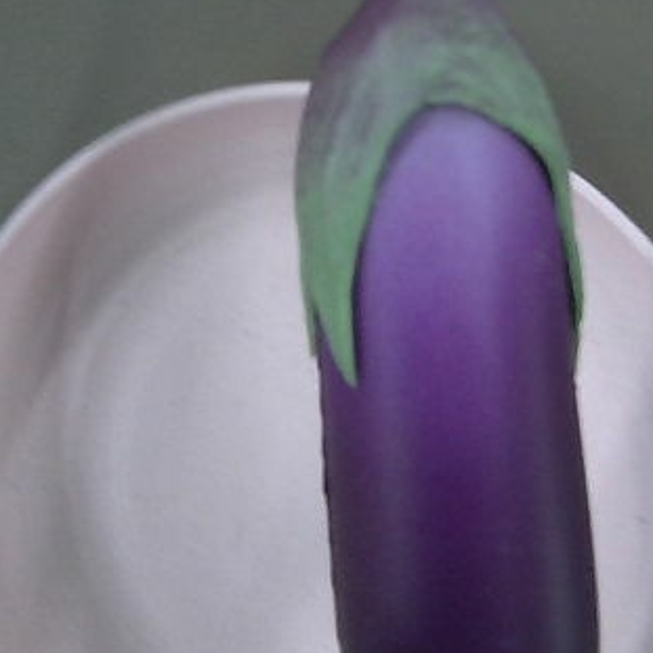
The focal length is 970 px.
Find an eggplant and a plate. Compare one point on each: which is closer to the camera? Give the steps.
Eggplant: pixel (433, 192), depth ≈ 11.2 cm
Plate: pixel (120, 454), depth ≈ 26.7 cm
Comparison: 11.2 < 26.7
Closer to the camera: eggplant
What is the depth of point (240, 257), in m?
0.259
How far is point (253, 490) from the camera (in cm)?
26.2
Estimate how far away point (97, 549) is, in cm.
26.8
